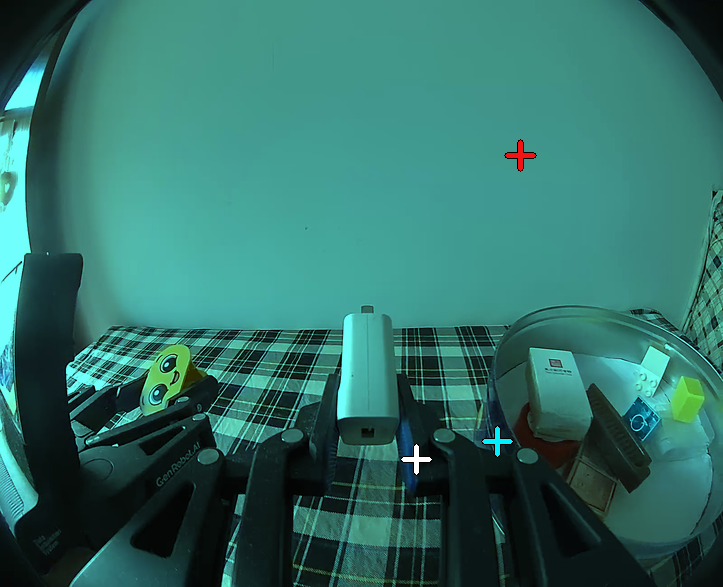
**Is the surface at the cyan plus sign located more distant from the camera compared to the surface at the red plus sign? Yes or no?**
No.

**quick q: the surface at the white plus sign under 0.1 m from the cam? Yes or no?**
Yes.

